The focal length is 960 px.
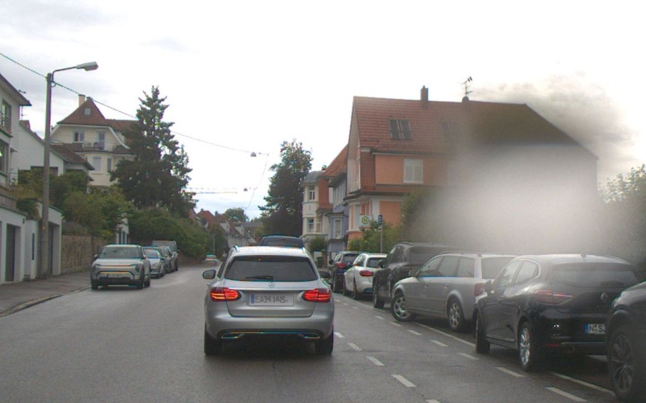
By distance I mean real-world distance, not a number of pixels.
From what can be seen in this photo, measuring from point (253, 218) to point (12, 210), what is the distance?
25.5 metres

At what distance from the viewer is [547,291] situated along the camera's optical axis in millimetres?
11538

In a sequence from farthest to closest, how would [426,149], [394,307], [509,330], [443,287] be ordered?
[426,149] → [394,307] → [443,287] → [509,330]

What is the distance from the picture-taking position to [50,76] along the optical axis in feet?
135

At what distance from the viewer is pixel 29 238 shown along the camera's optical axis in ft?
131

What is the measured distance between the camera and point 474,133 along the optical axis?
72.8 m

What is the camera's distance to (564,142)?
72.9m

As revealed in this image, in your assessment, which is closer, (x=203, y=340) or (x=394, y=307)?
(x=203, y=340)

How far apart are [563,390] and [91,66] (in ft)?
116

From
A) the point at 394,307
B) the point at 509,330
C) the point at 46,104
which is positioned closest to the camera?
the point at 509,330

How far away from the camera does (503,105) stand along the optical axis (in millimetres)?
75898

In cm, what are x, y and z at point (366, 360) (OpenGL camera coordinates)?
(55, -190, -1201)

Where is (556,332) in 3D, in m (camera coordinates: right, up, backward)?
(2.81, -1.51, -11.31)

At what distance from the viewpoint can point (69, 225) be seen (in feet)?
158

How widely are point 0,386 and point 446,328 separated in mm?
8557

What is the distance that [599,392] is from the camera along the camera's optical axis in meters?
9.14

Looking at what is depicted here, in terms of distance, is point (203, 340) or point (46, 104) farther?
point (46, 104)

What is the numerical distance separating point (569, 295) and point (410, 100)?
6449 cm

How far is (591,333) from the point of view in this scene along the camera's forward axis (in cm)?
1123

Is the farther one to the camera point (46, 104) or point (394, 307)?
point (46, 104)

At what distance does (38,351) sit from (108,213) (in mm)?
53535

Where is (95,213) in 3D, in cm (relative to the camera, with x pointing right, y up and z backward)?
(-1358, -70, -5935)

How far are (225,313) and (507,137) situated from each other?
62.6 meters
